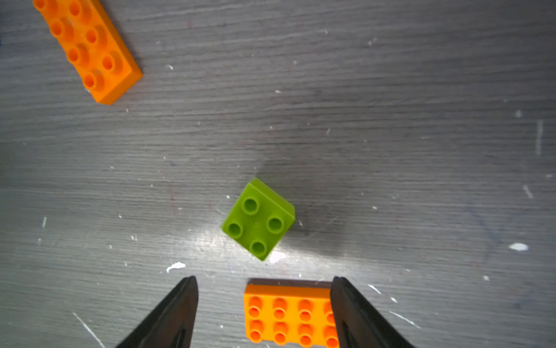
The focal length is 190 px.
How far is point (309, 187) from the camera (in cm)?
11.8
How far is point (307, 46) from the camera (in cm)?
10.6
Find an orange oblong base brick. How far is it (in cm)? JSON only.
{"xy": [80, 24], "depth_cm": 11.3}
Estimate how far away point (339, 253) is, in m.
0.12
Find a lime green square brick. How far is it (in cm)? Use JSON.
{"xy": [261, 216], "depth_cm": 10.4}
